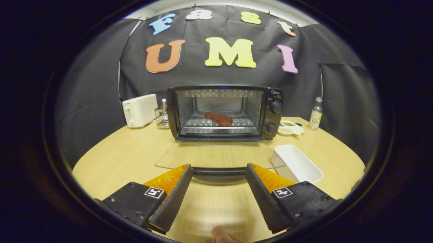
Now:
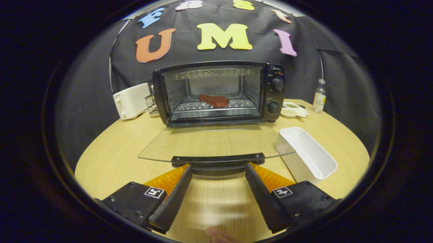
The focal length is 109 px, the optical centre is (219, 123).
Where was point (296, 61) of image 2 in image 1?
[296, 78]
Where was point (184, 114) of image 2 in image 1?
[192, 130]
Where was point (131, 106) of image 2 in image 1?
[139, 116]
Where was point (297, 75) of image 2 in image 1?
[297, 92]
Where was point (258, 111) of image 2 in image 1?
[258, 130]
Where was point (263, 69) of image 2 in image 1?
[264, 93]
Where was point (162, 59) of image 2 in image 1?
[171, 72]
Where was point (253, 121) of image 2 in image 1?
[253, 139]
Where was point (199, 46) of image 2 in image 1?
[206, 62]
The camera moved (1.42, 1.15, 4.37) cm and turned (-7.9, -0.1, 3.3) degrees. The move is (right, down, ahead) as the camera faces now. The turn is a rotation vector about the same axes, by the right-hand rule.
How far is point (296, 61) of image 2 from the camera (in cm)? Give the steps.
Same point in image 1: (296, 78)
Lens distortion: too large to triangulate
Depth by eye ≈ 51.9 cm
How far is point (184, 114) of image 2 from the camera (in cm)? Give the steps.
Same point in image 1: (192, 130)
Lens distortion: small
Corrected for the turn = (192, 130) rotated by (7.9, 0.1, -3.3) degrees = (192, 116)
Disparity in x = 192 − 184 = 8 px, too small to triangulate
Depth by eye ≈ 30.9 cm
